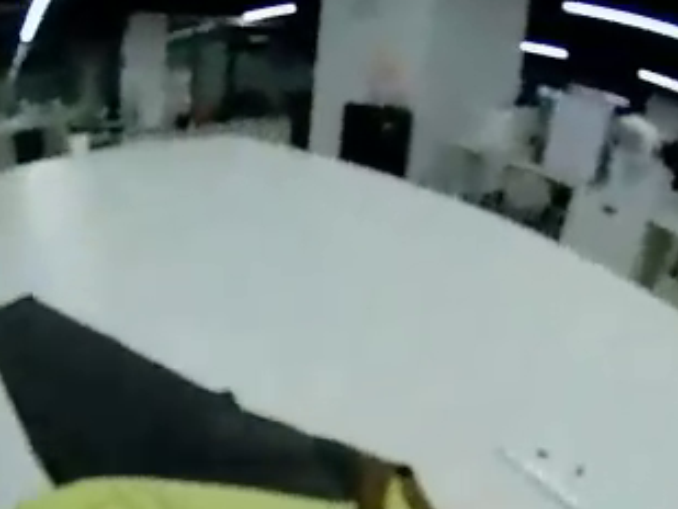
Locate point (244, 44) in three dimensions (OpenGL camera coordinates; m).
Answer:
(-1.064, 2.656, -5.216)

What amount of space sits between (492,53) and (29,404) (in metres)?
3.118

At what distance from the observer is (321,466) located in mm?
274

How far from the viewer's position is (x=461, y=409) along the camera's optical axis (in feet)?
1.176

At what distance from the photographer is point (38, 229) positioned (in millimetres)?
688

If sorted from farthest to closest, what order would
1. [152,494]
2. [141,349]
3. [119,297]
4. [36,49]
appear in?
[36,49] → [119,297] → [141,349] → [152,494]

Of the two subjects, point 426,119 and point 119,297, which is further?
point 426,119

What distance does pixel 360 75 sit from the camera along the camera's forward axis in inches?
108.86

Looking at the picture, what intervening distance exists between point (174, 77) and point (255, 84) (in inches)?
42.55

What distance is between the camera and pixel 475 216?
0.968 meters

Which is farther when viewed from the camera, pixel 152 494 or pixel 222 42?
pixel 222 42

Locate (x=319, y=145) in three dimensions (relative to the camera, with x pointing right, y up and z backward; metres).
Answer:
(-0.123, 0.757, -3.127)

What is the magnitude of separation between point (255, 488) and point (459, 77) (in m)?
2.798

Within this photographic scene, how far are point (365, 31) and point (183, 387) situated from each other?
9.196 ft

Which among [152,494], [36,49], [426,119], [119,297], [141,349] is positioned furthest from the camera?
[36,49]

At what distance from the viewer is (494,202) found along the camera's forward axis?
2770 millimetres

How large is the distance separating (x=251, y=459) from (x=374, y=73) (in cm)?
273.2

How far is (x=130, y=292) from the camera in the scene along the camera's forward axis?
0.488 metres

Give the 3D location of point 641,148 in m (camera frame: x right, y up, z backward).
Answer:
(2.376, 1.011, -3.055)

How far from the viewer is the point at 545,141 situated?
2313 mm

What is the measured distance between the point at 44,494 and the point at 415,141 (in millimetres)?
2592

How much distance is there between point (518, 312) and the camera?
549 mm

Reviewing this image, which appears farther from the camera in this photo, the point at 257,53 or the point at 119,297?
the point at 257,53
